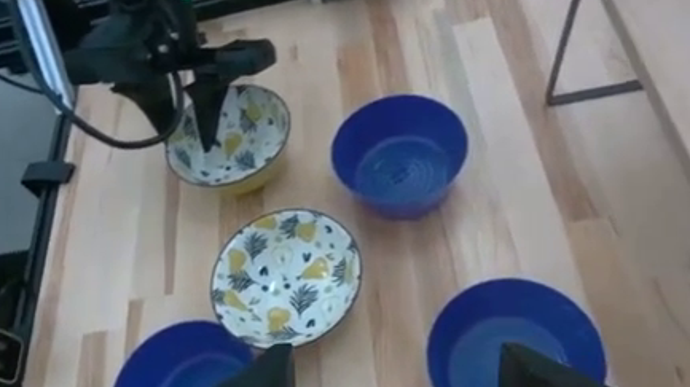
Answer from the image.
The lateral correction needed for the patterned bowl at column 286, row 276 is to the left.
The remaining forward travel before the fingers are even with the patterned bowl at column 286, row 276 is 32 centimetres.
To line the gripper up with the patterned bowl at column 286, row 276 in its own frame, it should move 6 centimetres left and 10 centimetres down.
